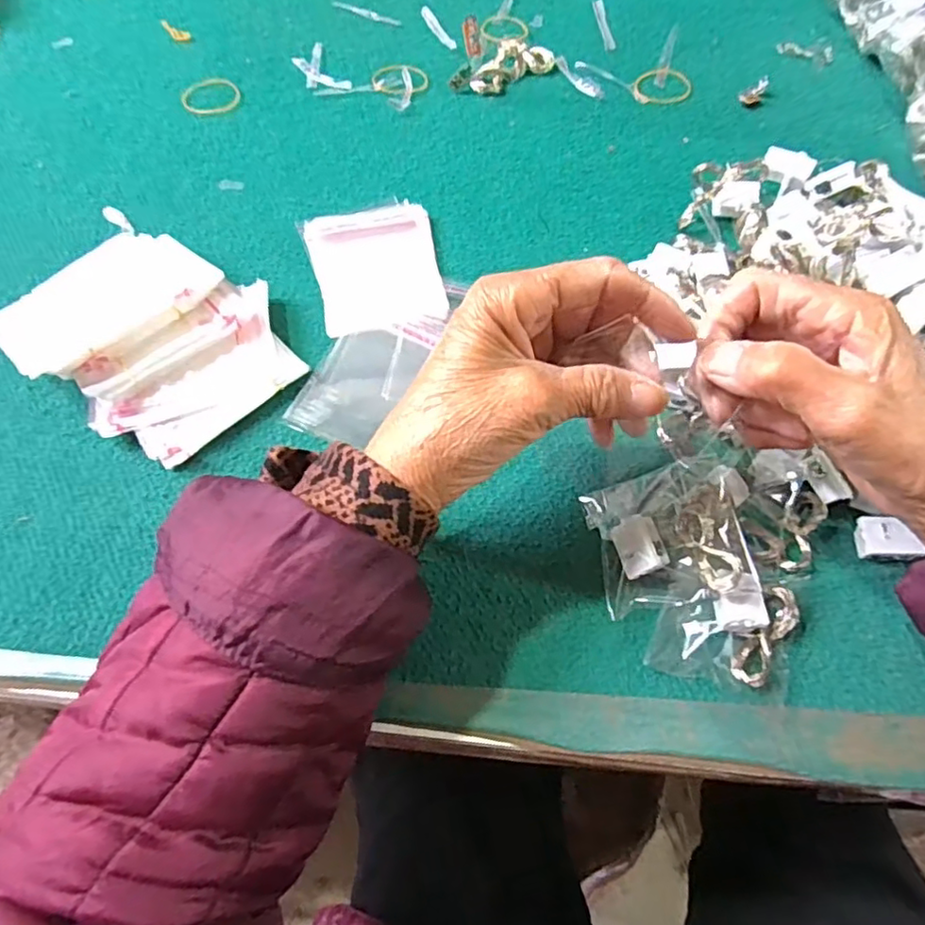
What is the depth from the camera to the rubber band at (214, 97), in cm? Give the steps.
Opposite edges: (181, 103), (241, 91)
Actual size across the line of sight ~ 4.8 cm
Size in the image = sqrt((241 - 181)**2 + (103 - 91)**2) = 61 px
Focal length ~ 610 px
Distance from the camera = focal length * actual size / size in the image = 610 * 4.8 / 61 = 48.0 cm
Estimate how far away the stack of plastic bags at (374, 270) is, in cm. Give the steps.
Opposite edges: (314, 275), (436, 253)
Actual size across the line of sight ~ 8.0 cm
Size in the image = sqrt((436 - 314)**2 + (275 - 253)**2) = 124 px
Distance from the camera = focal length * actual size / size in the image = 610 * 8.0 / 124 = 39.4 cm
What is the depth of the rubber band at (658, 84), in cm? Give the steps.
Opposite edges: (630, 92), (691, 83)
Actual size across the line of sight ~ 4.8 cm
Size in the image = sqrt((691 - 630)**2 + (92 - 83)**2) = 62 px
Distance from the camera = focal length * actual size / size in the image = 610 * 4.8 / 62 = 47.2 cm
